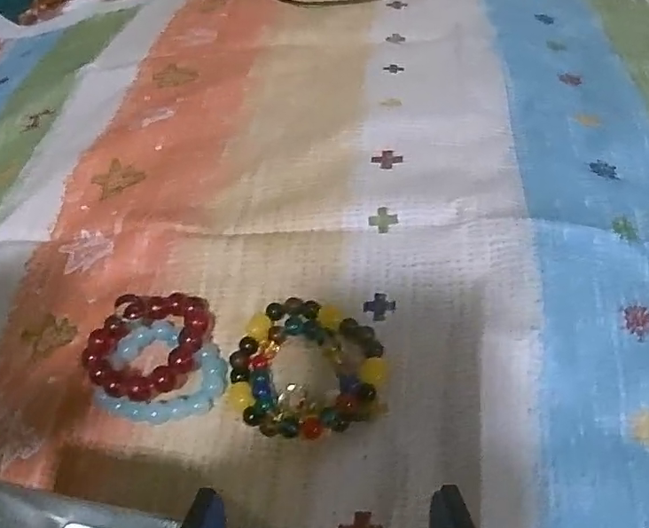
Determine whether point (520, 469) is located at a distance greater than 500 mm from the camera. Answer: no
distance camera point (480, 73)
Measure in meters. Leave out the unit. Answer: 0.398
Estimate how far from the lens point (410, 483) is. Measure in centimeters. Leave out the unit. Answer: 21.5
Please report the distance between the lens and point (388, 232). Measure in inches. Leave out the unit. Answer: 11.9
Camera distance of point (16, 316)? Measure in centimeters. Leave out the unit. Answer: 30.3
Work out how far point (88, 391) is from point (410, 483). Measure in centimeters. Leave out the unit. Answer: 17.1
